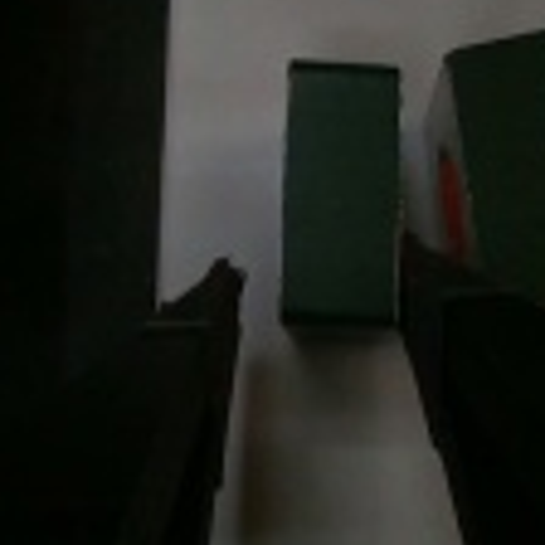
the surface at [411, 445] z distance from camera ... 158 millimetres
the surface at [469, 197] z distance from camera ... 130 millimetres
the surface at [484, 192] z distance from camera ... 129 millimetres
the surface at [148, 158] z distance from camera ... 178 millimetres
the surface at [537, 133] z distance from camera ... 129 millimetres
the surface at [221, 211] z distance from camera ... 167 millimetres
